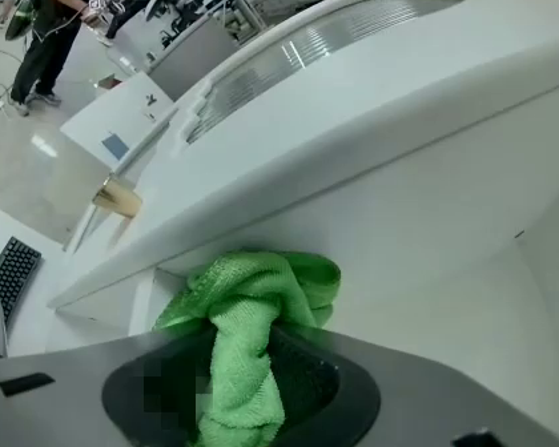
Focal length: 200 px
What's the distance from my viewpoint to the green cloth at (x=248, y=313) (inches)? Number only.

3.5

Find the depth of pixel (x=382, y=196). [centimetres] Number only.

6.9

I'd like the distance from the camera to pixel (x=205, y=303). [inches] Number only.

3.4

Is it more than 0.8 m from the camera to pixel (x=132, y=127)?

yes

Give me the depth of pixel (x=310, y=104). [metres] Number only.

0.058

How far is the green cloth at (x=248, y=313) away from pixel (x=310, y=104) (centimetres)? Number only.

8.8

